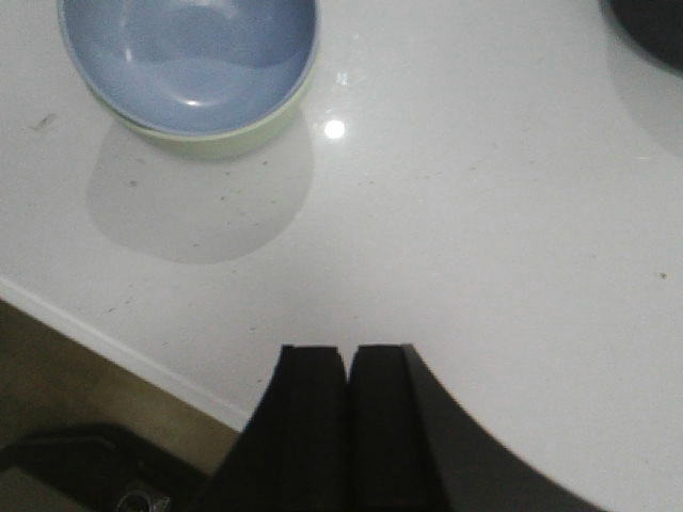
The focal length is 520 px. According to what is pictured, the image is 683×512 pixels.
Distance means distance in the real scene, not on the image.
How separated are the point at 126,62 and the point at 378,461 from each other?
0.312m

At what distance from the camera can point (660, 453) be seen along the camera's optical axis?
0.936 ft

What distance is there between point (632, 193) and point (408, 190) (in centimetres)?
14.6

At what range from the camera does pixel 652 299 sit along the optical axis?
318mm

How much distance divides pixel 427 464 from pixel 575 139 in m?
0.331

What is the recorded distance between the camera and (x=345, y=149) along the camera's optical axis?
1.128 ft

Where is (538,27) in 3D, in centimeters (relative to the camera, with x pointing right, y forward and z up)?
(14.7, 39.0, 15.9)

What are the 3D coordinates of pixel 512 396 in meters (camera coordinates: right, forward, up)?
(0.097, 0.292, -0.084)

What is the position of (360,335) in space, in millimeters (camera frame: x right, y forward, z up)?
(13, 300, -52)

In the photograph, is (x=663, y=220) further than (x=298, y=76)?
Yes

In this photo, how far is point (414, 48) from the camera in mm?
377

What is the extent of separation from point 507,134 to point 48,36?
319 millimetres

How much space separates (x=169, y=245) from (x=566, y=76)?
0.295m

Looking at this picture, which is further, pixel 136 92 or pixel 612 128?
pixel 612 128

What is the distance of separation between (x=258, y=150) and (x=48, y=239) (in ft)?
0.442

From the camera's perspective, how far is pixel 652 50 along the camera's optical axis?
37.8cm

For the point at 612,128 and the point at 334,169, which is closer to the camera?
the point at 334,169

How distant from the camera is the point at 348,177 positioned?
1.103ft

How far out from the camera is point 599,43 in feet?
1.272

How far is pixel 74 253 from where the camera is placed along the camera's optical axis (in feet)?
1.011

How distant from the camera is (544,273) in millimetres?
320

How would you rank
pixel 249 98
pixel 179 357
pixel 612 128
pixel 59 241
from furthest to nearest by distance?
1. pixel 612 128
2. pixel 249 98
3. pixel 59 241
4. pixel 179 357

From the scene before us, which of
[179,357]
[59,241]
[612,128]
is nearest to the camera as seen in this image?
[179,357]
